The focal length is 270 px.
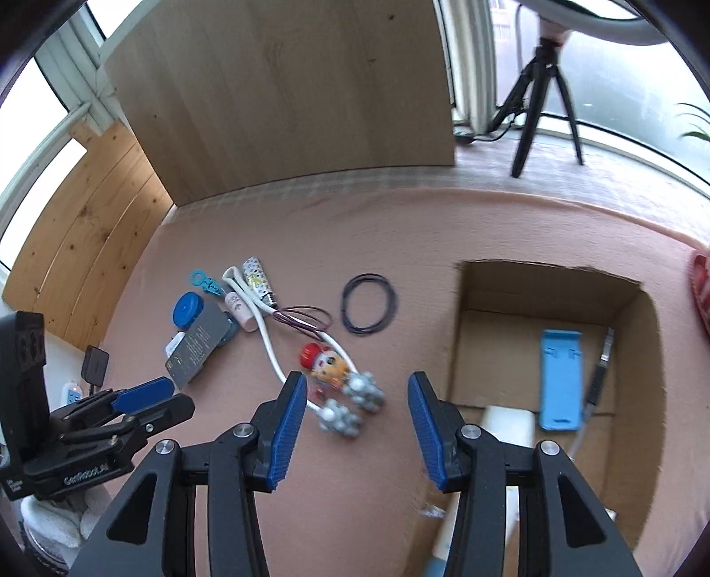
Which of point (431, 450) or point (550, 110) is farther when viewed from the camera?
point (550, 110)

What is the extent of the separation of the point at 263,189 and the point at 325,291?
0.245m

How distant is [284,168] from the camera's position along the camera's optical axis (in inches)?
14.56

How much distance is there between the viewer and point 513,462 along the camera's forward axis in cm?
6.4

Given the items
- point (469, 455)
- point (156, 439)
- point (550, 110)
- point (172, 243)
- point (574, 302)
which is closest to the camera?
point (469, 455)

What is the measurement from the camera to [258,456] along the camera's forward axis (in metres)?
0.068

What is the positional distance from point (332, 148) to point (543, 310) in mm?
321

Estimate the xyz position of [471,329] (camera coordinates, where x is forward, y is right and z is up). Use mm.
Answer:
(205, 92, -18)

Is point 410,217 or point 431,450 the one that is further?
point 410,217

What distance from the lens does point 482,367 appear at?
19.0 centimetres

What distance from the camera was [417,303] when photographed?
0.773ft

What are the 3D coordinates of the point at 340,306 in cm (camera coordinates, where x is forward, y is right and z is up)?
(25.4, -1.5, 0.1)

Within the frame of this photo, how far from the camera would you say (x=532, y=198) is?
0.246m

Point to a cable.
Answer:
[599,373]

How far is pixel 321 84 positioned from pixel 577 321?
14.77 inches

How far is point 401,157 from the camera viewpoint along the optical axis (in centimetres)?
31.8

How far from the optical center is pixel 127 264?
1.356 feet

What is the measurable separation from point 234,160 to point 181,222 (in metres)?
0.174

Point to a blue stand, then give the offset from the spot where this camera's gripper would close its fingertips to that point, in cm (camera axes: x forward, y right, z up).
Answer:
[560, 382], offset (3.1, 15.4, -2.0)
